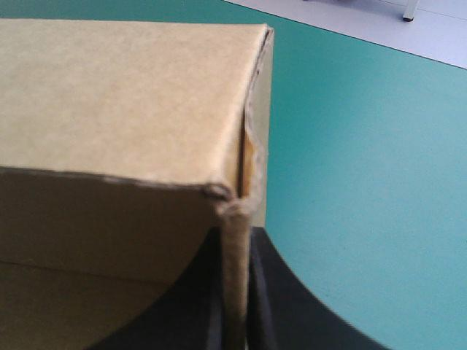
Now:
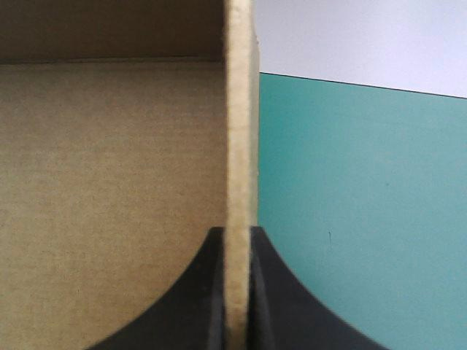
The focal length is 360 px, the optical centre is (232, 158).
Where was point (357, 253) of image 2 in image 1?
out of view
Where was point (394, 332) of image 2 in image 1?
out of view
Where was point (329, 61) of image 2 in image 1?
[456, 47]
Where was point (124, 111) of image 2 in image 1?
out of view
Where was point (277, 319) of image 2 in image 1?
on the gripper
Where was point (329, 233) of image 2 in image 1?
[462, 238]
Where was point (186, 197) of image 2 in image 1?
out of view
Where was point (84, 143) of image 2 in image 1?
out of view
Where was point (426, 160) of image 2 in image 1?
out of view
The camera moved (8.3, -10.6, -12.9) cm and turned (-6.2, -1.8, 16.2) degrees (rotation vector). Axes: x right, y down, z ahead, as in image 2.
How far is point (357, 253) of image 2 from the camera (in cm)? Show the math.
Same point in image 1: out of view, so can't triangulate
Depth ≈ 38.8 cm
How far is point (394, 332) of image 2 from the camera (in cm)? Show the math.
Same point in image 1: out of view, so can't triangulate
Depth ≈ 34.5 cm
